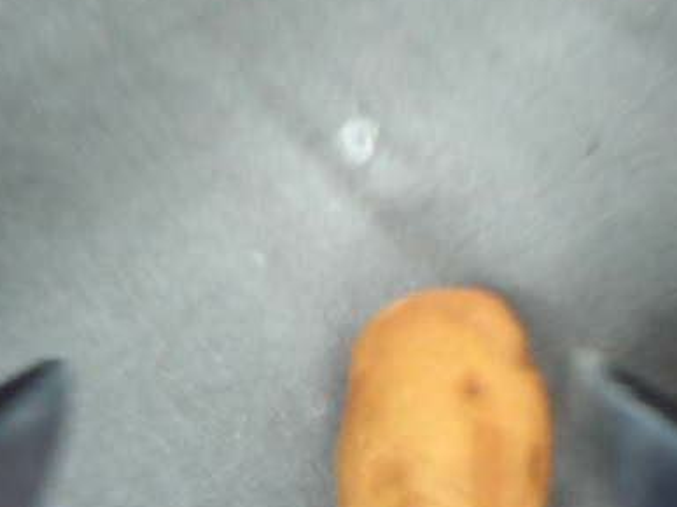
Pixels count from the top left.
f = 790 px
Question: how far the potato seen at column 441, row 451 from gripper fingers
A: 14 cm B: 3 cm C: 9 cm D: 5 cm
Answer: C

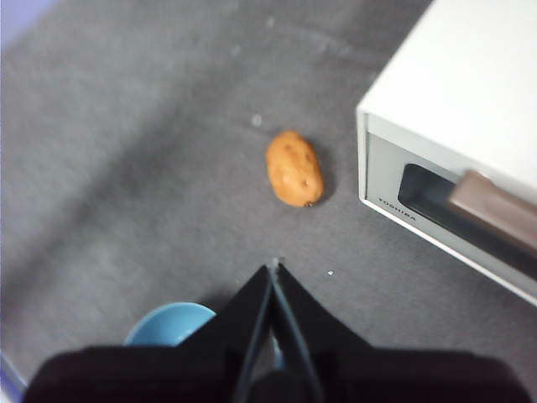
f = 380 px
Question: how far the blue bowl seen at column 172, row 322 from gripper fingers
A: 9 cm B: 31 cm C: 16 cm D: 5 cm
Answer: B

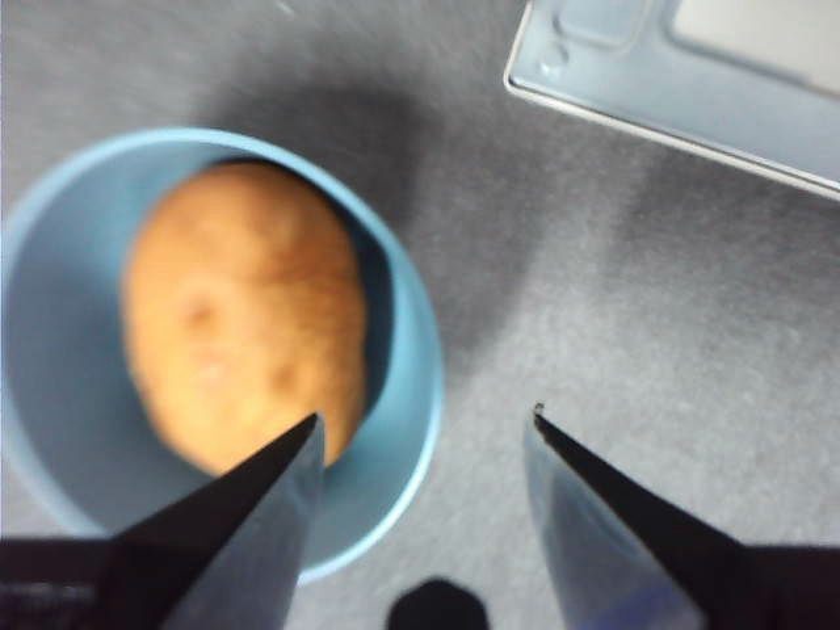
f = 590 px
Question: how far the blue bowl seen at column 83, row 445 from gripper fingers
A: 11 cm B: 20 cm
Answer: A

